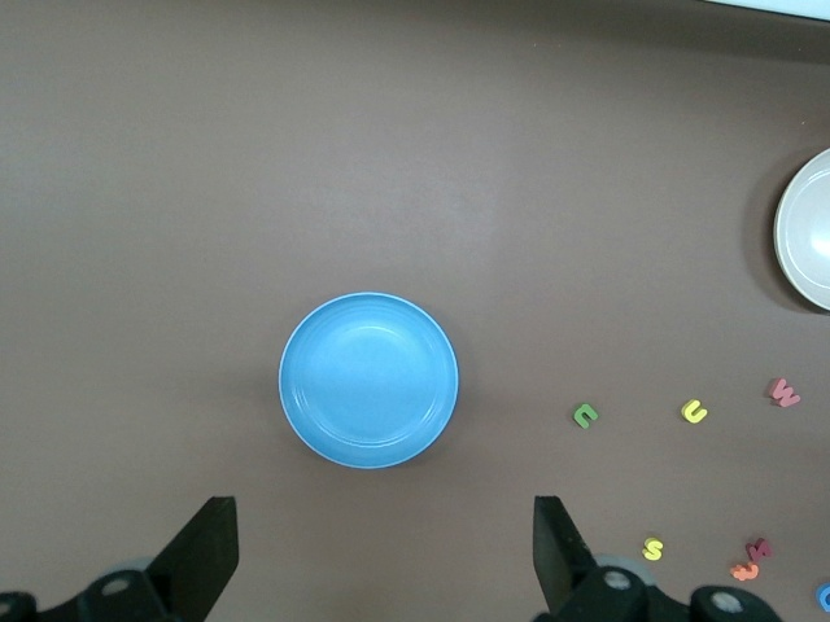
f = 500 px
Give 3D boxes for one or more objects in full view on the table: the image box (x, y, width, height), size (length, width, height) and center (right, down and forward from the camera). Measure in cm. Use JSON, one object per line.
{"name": "blue plate", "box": [279, 293, 179, 176], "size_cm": [19.6, 19.2, 1.6], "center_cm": [-5.2, 7.9, 57.1]}

